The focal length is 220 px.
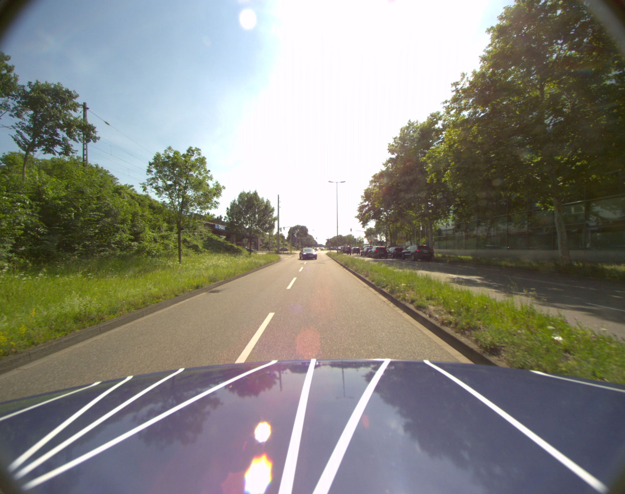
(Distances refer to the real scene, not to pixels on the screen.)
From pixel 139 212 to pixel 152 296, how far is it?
1297cm

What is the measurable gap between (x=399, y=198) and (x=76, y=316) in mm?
28151

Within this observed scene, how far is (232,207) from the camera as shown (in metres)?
26.5

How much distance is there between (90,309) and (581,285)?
17464mm

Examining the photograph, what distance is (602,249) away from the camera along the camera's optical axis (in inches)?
733

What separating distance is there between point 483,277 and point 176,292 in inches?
553

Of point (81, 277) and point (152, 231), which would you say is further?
point (152, 231)

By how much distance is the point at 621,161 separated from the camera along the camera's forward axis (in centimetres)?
1158

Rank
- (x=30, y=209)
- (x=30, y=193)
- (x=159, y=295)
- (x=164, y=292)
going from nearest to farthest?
(x=159, y=295) < (x=164, y=292) < (x=30, y=209) < (x=30, y=193)

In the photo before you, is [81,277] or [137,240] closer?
[81,277]

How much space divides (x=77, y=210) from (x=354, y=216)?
40690 millimetres

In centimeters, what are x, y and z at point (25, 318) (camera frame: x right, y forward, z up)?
(-571, 435, -136)

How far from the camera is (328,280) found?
35.4 feet

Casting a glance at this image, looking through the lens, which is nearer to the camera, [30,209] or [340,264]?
[30,209]

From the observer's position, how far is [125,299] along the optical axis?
18.5 feet

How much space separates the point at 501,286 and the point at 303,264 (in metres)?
14.0

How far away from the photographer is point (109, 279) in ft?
27.5

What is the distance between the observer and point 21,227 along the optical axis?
833 cm

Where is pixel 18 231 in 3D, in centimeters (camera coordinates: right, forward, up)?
(-1014, 753, 61)

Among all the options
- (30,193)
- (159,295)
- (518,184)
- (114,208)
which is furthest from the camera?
(518,184)

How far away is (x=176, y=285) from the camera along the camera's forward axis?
7788 millimetres

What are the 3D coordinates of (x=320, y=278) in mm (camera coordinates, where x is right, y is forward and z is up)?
(340, 11404, -1502)

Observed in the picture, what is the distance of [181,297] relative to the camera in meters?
6.95
